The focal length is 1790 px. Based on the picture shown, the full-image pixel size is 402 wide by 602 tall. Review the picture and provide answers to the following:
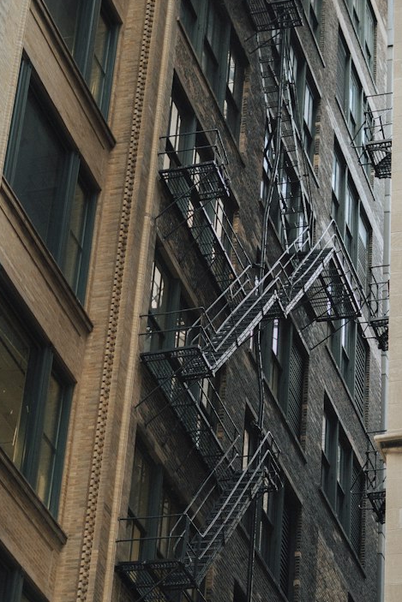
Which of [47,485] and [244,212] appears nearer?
[47,485]

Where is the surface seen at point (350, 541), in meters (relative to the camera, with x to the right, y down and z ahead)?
(4.42, 7.14, 52.82)

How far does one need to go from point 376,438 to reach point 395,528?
1410 millimetres

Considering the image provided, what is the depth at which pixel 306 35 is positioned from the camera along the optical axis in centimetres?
5370

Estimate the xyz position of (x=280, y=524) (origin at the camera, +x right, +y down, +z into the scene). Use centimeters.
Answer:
(202, 568, 4527)

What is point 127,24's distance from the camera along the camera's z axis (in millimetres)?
37708

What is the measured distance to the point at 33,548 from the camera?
29791 mm

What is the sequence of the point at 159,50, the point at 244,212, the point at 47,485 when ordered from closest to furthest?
the point at 47,485, the point at 159,50, the point at 244,212

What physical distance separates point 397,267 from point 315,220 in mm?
24878

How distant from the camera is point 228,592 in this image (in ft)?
130

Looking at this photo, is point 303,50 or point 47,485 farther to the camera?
point 303,50

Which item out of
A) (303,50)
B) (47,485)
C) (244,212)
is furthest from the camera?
(303,50)

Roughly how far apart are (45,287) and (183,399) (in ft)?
19.7

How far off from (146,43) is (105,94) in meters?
1.77

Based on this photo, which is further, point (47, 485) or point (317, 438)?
point (317, 438)

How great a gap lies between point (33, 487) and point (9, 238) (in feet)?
13.8

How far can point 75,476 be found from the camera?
3170 cm

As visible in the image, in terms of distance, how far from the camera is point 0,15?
3019 cm

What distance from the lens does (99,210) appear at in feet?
115

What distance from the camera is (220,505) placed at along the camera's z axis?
3705 centimetres

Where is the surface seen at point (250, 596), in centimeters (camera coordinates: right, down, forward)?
(112, 668, 4023)

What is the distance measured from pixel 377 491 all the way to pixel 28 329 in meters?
25.8

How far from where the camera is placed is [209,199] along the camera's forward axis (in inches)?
1534
